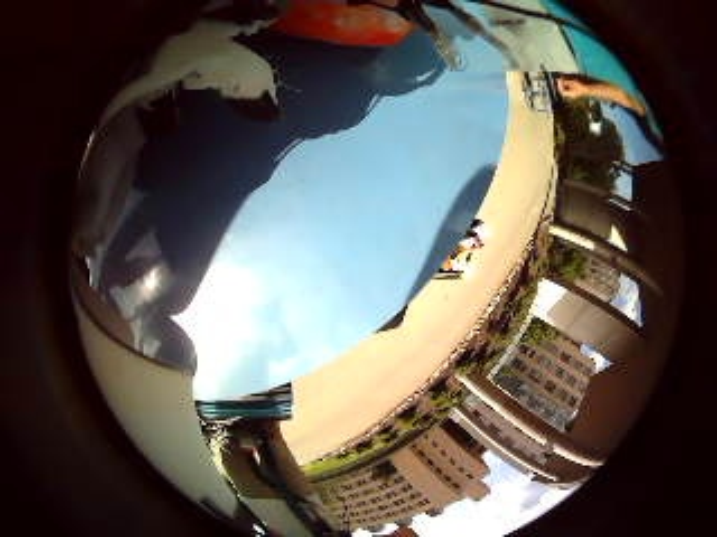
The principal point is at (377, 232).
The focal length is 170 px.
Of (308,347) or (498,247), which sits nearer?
(308,347)

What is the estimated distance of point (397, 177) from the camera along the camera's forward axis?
146mm

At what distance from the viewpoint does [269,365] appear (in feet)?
0.468

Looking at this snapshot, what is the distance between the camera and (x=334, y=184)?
12.0 centimetres

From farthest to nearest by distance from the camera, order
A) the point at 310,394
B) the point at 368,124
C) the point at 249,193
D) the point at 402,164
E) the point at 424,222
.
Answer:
the point at 310,394 > the point at 424,222 > the point at 402,164 > the point at 368,124 > the point at 249,193

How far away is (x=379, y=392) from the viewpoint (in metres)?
2.126

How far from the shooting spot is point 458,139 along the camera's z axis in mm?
169

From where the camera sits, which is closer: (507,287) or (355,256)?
(355,256)

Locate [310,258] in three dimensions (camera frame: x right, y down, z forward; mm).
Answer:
(-52, 9, 130)

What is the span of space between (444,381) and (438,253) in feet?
17.256

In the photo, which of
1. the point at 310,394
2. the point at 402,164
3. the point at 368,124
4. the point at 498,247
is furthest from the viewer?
the point at 498,247

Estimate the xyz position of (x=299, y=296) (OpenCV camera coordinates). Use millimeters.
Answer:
(-66, 43, 136)

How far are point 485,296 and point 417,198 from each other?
142.46 inches

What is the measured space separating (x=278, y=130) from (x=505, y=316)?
19.205 feet

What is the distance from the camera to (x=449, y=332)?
251.0cm

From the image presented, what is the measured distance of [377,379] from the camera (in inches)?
73.31

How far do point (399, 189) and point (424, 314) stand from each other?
1.891 metres

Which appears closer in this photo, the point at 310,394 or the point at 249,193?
the point at 249,193

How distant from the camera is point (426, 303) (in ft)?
5.589

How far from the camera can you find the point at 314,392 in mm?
1323

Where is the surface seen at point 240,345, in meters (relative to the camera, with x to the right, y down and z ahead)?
(-0.128, 0.094, 0.118)

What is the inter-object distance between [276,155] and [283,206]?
3.5cm

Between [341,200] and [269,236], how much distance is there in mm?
59
